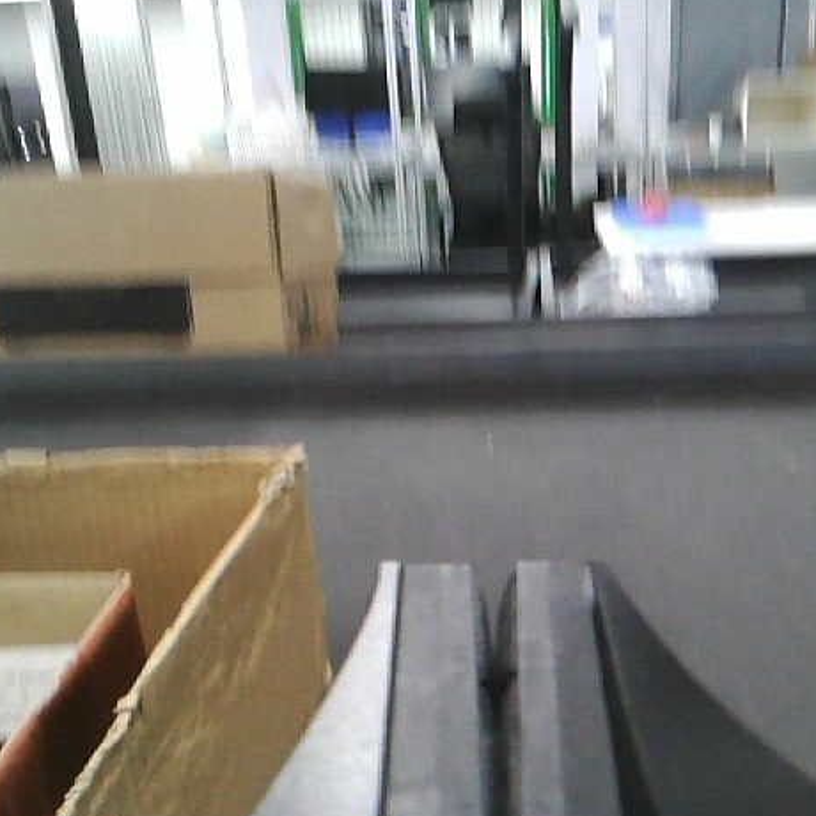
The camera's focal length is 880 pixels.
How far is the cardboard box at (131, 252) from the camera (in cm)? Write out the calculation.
Real size ≈ 19.7 cm
Edge pixels: (131, 176), (133, 351)
Apparent size = √((133 − 131)² + (351 − 176)²) = 175 px
Distance from the camera = focal length × real size ÷ apparent size = 880 × 19.7 ÷ 175 = 99.1 cm
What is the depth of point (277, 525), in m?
0.421
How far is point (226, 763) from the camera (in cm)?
34.9
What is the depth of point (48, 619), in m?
0.399
